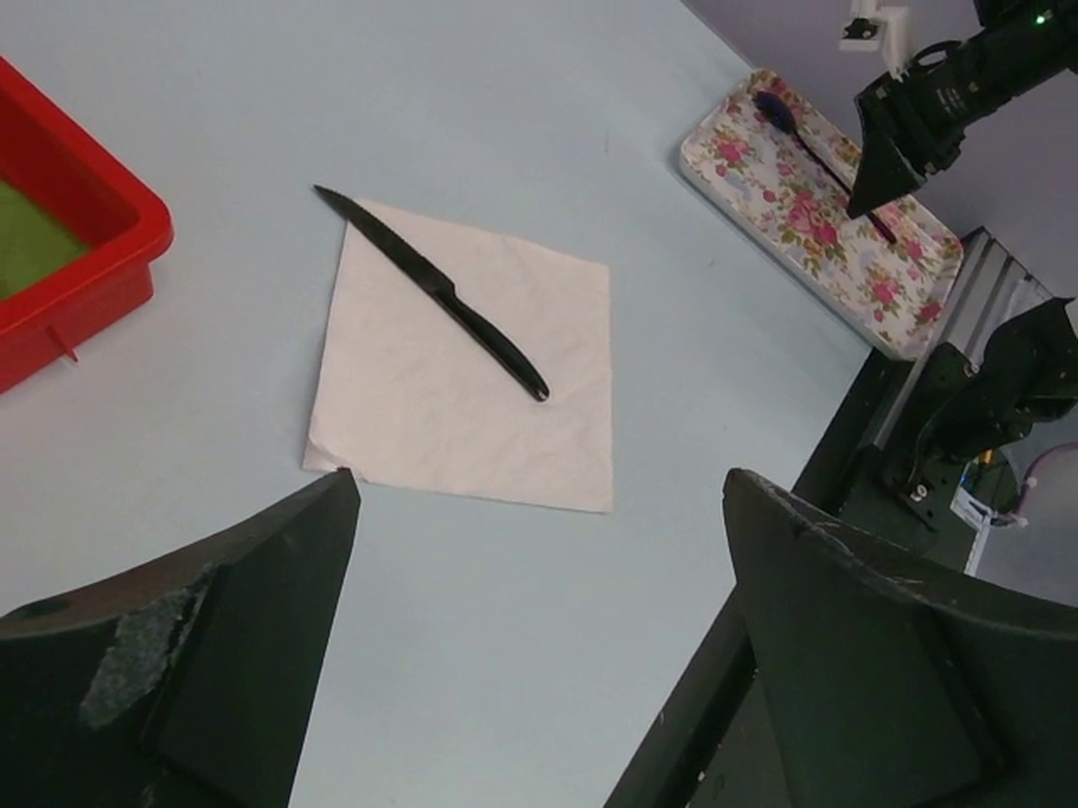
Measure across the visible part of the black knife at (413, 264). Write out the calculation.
True size ≈ 20.3 cm
Opposite edges: (337, 192), (548, 391)
Size in the image = √((548 − 337)² + (391 − 192)²) = 290 px
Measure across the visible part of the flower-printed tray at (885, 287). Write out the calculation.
True size ≈ 29.9 cm
Opposite edges: (715, 111), (941, 313)
Size in the image = √((941 − 715)² + (313 − 111)²) = 303 px
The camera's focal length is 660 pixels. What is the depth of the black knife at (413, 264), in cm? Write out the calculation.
Distance from the camera = focal length × true size ÷ size in the image = 660 × 20.3 ÷ 290 = 46.2 cm
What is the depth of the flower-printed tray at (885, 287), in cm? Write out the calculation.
Distance from the camera = focal length × true size ÷ size in the image = 660 × 29.9 ÷ 303 = 65.1 cm
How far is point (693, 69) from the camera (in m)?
0.67
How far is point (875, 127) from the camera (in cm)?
57.2
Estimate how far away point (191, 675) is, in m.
0.08
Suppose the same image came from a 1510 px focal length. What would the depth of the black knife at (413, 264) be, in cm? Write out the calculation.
Distance from the camera = focal length × true size ÷ size in the image = 1510 × 20.3 ÷ 290 = 105.7 cm
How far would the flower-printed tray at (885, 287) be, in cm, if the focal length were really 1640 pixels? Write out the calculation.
Distance from the camera = focal length × true size ÷ size in the image = 1640 × 29.9 ÷ 303 = 161.8 cm
